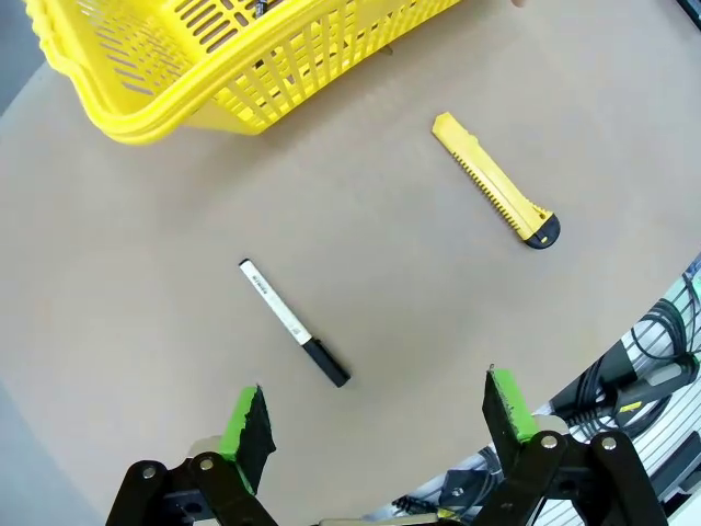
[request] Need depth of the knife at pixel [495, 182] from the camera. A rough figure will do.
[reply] approx. 12 inches
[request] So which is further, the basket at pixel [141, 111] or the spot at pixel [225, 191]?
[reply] the spot at pixel [225, 191]
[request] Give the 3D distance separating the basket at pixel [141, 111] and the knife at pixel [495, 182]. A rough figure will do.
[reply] approx. 11 inches
